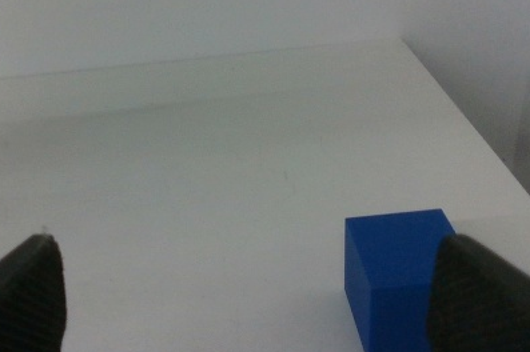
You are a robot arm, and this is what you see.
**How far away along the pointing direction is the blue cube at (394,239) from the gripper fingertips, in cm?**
About 15.3 cm along the axis.

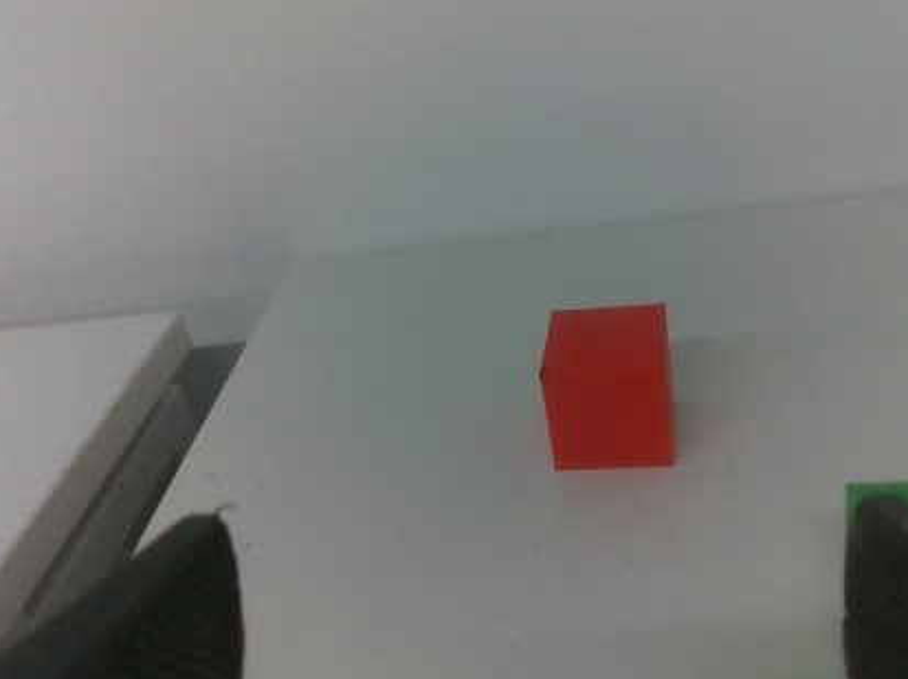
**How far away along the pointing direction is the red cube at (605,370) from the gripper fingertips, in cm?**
About 25.2 cm along the axis.

